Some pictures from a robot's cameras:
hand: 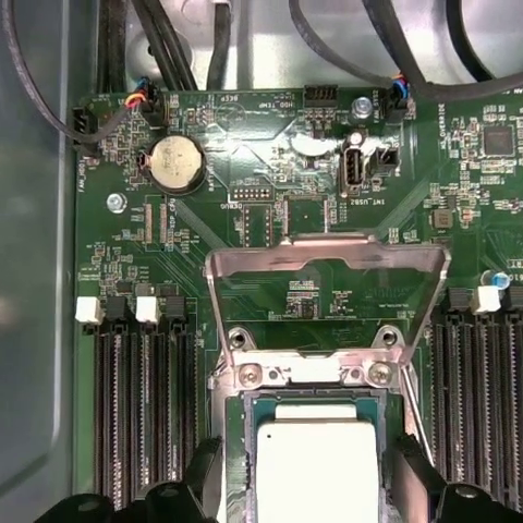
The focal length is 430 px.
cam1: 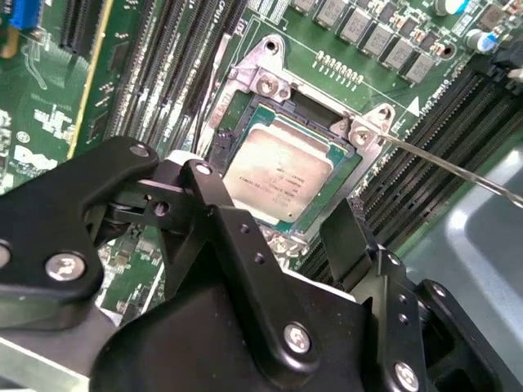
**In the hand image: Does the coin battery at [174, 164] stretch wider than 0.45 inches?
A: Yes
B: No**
A: Yes

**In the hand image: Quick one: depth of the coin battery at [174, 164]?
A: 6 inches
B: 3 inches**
A: 6 inches

